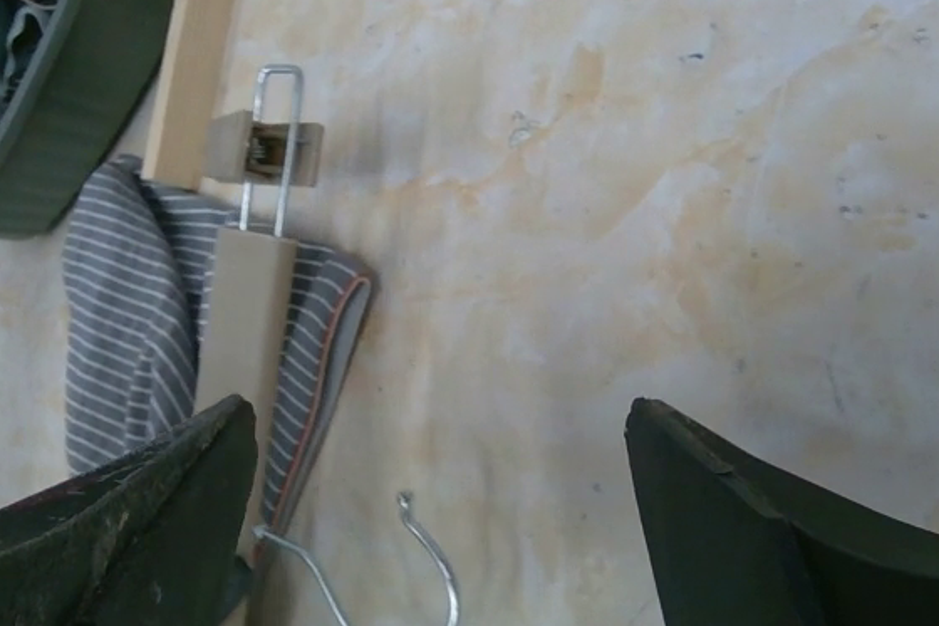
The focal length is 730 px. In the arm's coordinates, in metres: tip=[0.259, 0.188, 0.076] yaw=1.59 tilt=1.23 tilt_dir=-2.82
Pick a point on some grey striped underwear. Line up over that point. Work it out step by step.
Grey striped underwear: at (143, 230)
Going straight down, the gripper lands at: (604, 437)
Offset right in the image ≈ -0.211 m
Offset up in the image ≈ 0.102 m
Image right, in the arm's axes = (cos(yaw), sin(yaw)) = (cos(1.59), sin(1.59)) = (-0.019, 1.000)
Image up, in the arm's axes = (-sin(yaw), cos(yaw)) = (-1.000, -0.019)
Move = offset right * image right + offset up * image up = -0.211 * (-0.019, 1.000) + 0.102 * (-1.000, -0.019) = (-0.098, -0.213) m
Target = tip + move = (0.259, 0.188) + (-0.098, -0.213) = (0.161, -0.025) m
Length of the move = sqrt((-0.098)^2 + (-0.213)^2) = 0.234 m
Lined up before moving (within 0.02 m)? 0.234 >= 0.02, so no
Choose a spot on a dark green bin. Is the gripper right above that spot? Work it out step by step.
Dark green bin: at (4, 163)
Going straight down, the gripper lands at: (604, 437)
Offset right in the image ≈ -0.316 m
Offset up in the image ≈ 0.157 m
Image right, in the arm's axes = (cos(yaw), sin(yaw)) = (cos(1.59), sin(1.59)) = (-0.019, 1.000)
Image up, in the arm's axes = (-sin(yaw), cos(yaw)) = (-1.000, -0.019)
Move = offset right * image right + offset up * image up = -0.316 * (-0.019, 1.000) + 0.157 * (-1.000, -0.019) = (-0.151, -0.319) m
Target = tip + move = (0.259, 0.188) + (-0.151, -0.319) = (0.108, -0.131) m
Length of the move = sqrt((-0.151)^2 + (-0.319)^2) = 0.353 m
Lined up (within 0.02 m)? 0.353 >= 0.02, so no
